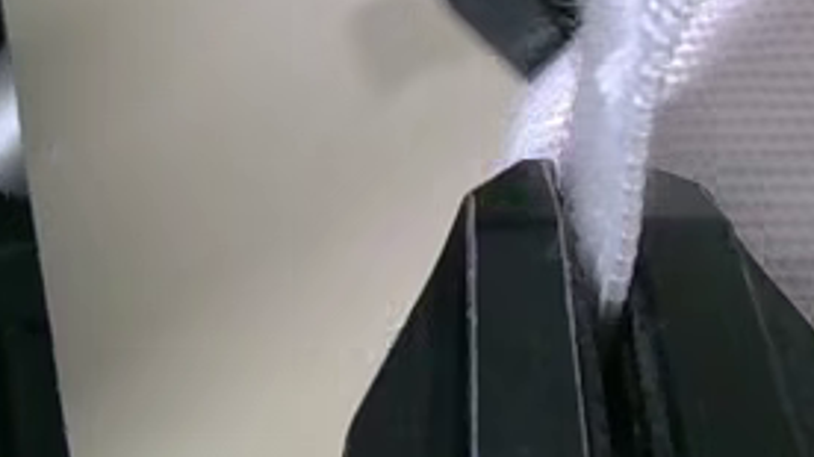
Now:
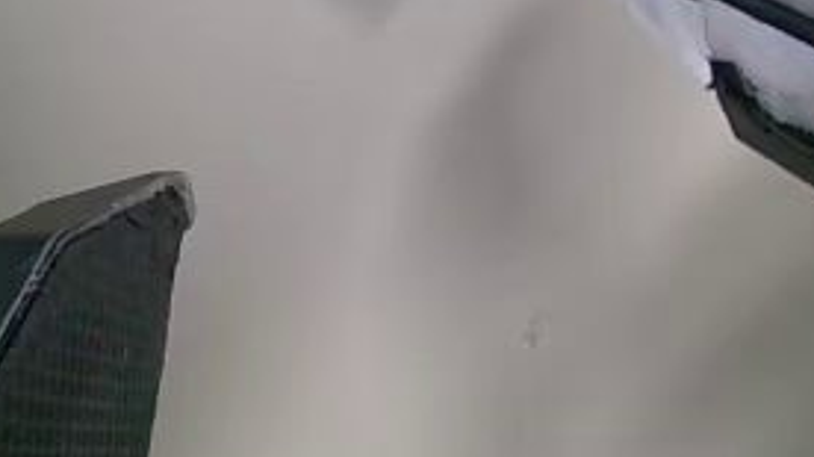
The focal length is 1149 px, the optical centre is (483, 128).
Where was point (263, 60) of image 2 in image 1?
[287, 88]
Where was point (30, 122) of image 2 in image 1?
[105, 54]
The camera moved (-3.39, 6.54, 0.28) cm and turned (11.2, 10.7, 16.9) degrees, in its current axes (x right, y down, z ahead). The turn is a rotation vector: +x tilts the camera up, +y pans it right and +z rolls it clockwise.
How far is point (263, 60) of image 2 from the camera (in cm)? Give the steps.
Match in image 1: (287, 88)
Lens distortion: small
With the camera's turn undone = (287, 88) rotated by (-11.2, -10.7, -16.9) degrees = (84, 412)
Parallax in y = 412 - 60 = 352 px
Pixels from centre = 412 - 128 = 284 px
Depth = (focal length * move down - pixels from centre * move ahead) / parallax = (1149 * 6.54 - 284 * 0.28) / 352 = (7514.46 - 79.52) / 352 = 7434.94 / 352 = 21.1 cm
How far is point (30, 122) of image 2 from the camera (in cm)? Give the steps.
Match in image 1: (105, 54)
Lens distortion: small
With the camera's turn undone = (105, 54) rotated by (-11.2, -10.7, -16.9) degrees = (-129, 440)
Parallax in y = 440 - 122 = 318 px
Pixels from centre = 440 - 128 = 312 px
Depth = (focal length * move down - pixels from centre * move ahead) / parallax = (1149 * 6.54 - 312 * 0.28) / 318 = (7514.46 - 87.36) / 318 = 7427.1 / 318 = 23.4 cm
